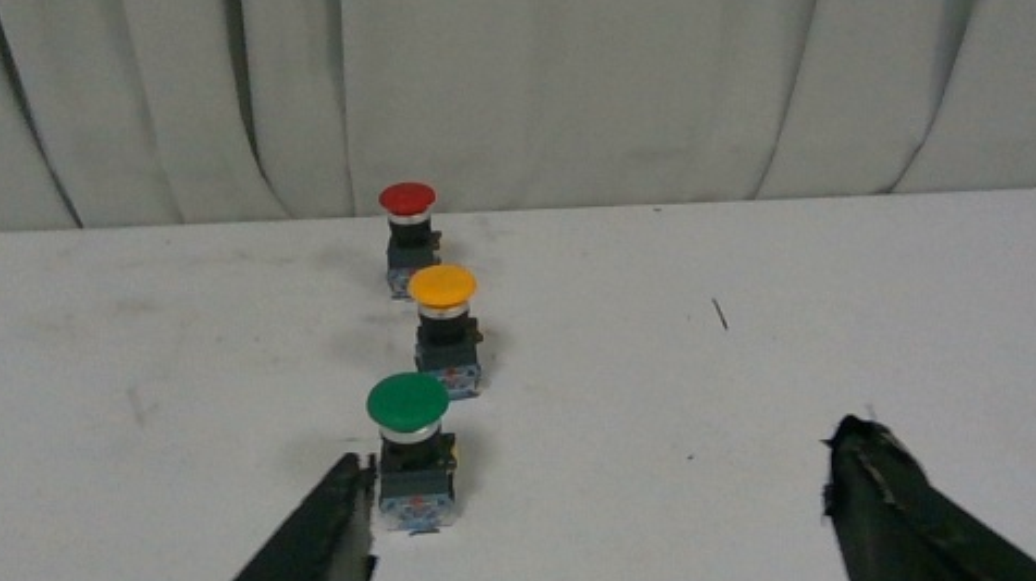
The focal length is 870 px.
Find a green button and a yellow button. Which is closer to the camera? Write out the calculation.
Green button: pixel (408, 403), depth ≈ 39.5 cm
Yellow button: pixel (445, 283), depth ≈ 48.7 cm
Compare the depths: 39.5 < 48.7
Answer: green button
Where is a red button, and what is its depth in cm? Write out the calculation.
Pixel: (408, 201)
Edge pixels: (379, 200), (434, 200)
Span in the image = 434 − 379 = 55 px
Physical span ≈ 3.6 cm
Distance = focal length × physical span ÷ span in the image = 870 × 3.6 ÷ 55 = 56.9 cm
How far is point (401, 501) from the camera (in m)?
0.411
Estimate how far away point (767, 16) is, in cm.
61.7
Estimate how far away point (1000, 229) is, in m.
0.667
